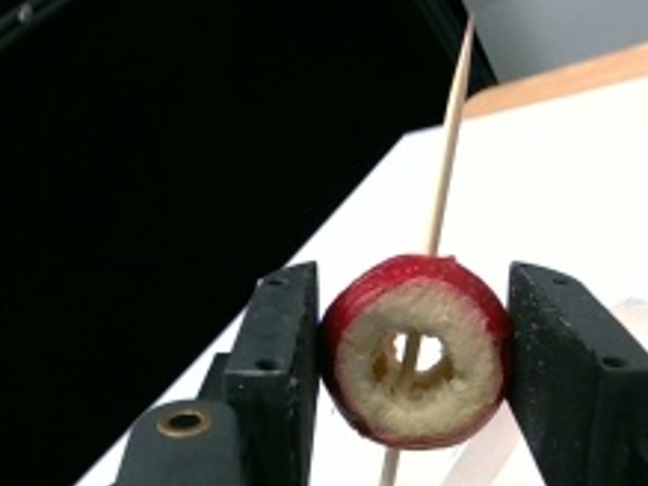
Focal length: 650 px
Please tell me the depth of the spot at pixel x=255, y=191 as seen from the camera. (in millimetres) The spot at pixel x=255, y=191 sits 1402 millimetres from the camera.
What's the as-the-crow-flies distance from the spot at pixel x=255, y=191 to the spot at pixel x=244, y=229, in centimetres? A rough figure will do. Taking depth into account, the spot at pixel x=255, y=191 and the spot at pixel x=244, y=229 are 9 centimetres apart.
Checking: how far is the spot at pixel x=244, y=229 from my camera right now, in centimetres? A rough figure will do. In this image, the depth of the spot at pixel x=244, y=229 is roughly 139 centimetres.
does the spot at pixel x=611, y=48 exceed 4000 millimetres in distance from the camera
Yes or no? no
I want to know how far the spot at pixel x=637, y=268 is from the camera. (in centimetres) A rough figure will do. From the lens, the spot at pixel x=637, y=268 is about 28 centimetres away.
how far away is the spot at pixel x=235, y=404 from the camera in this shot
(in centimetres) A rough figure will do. The estimated depth of the spot at pixel x=235, y=404 from the camera is 7 centimetres.
